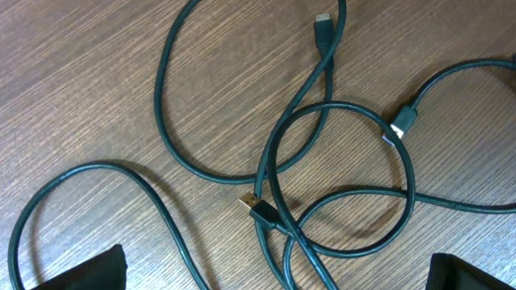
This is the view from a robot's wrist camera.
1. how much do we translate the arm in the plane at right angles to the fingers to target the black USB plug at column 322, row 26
About 0.03 m right and 0.06 m up.
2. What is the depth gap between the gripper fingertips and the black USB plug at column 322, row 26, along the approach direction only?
Roughly 0.20 m.
